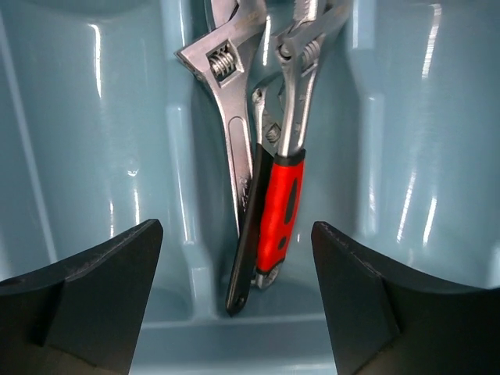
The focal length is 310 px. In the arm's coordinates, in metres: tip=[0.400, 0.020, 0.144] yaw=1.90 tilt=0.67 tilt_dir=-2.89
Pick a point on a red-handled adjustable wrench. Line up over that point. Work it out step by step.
Red-handled adjustable wrench: pixel (281, 203)
Where the gripper would land: (233, 191)
Gap right in the picture ~ 0.035 m
Gap up in the picture ~ -0.008 m
Picture right, in the arm's axes = (cos(yaw), sin(yaw)) = (cos(1.90), sin(1.90)) = (-0.323, 0.946)
Picture up, in the arm's axes = (-sin(yaw), cos(yaw)) = (-0.946, -0.323)
Move = gap right * picture right + gap up * picture up = 0.035 * (-0.323, 0.946) + (-0.008) * (-0.946, -0.323) = (-0.004, 0.036) m
Goal = tip + move = (0.400, 0.020) + (-0.004, 0.036) = (0.396, 0.056) m
Length of the move = sqrt((-0.004)**2 + 0.036**2) = 0.036 m
Already lined up (within 0.02 m)? 0.036 >= 0.02, so no
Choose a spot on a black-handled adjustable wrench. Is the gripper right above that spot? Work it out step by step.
Black-handled adjustable wrench: pixel (234, 156)
Where the gripper would land: (233, 191)
Gap right in the picture ~ 0.001 m
Gap up in the picture ~ 0.026 m
Picture right, in the arm's axes = (cos(yaw), sin(yaw)) = (cos(1.90), sin(1.90)) = (-0.323, 0.946)
Picture up, in the arm's axes = (-sin(yaw), cos(yaw)) = (-0.946, -0.323)
Move = gap right * picture right + gap up * picture up = 0.001 * (-0.323, 0.946) + 0.026 * (-0.946, -0.323) = (-0.025, -0.007) m
Goal = tip + move = (0.400, 0.020) + (-0.025, -0.007) = (0.375, 0.013) m
Length of the move = sqrt((-0.025)**2 + (-0.007)**2) = 0.026 m
Lined up (within 0.02 m)? 0.026 >= 0.02, so no
